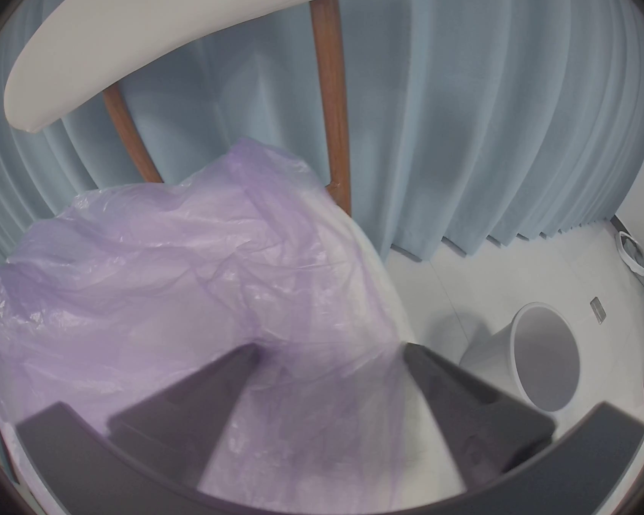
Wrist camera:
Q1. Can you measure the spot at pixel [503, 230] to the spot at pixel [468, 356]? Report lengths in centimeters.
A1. 50.5 cm

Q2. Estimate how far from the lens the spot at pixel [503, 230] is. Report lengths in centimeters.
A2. 57.7 cm

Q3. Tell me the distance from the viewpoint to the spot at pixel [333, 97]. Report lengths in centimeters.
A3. 17.7 cm

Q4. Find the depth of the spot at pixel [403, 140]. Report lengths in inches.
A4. 11.5 in

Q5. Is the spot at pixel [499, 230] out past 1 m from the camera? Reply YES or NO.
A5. NO

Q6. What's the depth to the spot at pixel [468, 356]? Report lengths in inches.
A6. 15.7 in

